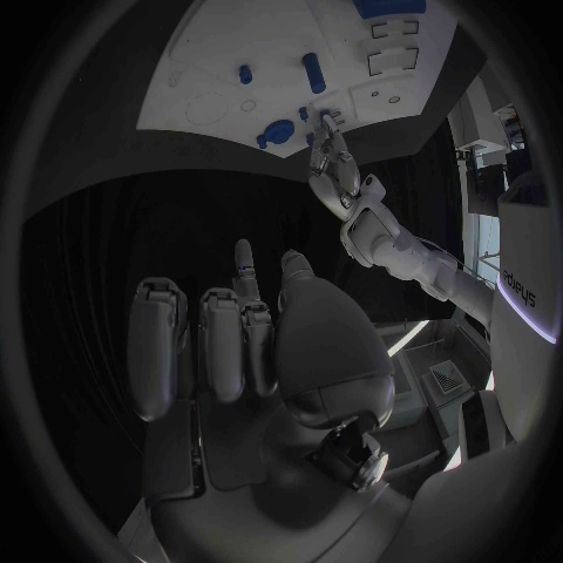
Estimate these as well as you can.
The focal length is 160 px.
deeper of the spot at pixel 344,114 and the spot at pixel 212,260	The spot at pixel 212,260.
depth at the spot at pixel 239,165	15.7 inches.
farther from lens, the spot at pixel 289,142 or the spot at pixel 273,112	The spot at pixel 289,142.
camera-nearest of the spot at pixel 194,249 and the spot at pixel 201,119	The spot at pixel 201,119.
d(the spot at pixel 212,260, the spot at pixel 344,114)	28.7 inches.
